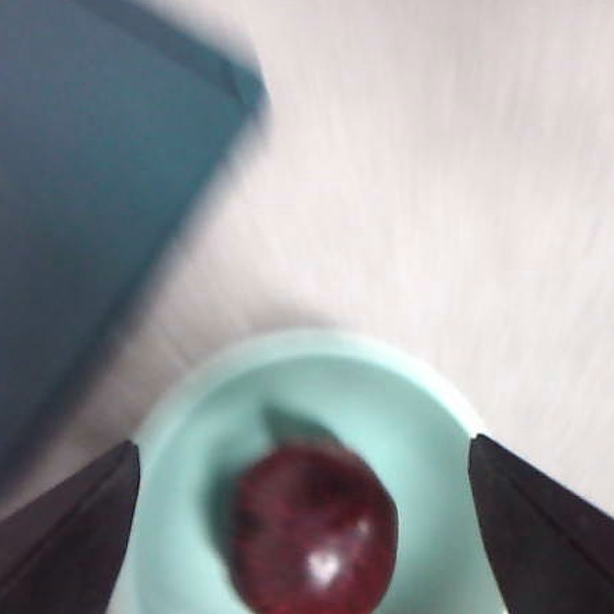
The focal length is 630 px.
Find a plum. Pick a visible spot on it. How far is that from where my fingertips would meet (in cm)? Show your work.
Where the fingertips would meet: at (312, 455), depth ≈ 12.3 cm
Plum: at (313, 537), depth ≈ 18.6 cm
Forward = object depth − fingertip depth = 18.6 − 12.3 = 6.3 cm
Right of the fingertips ≈ 0.1 cm
Down from the fingertips ≈ 3.9 cm
Distance = √(forward² + right² + down²) = √(6.3² + 0.1² + 3.9²) = 7.4 cm
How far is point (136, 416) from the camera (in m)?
0.249
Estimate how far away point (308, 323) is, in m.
0.261
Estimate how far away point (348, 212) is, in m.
0.273
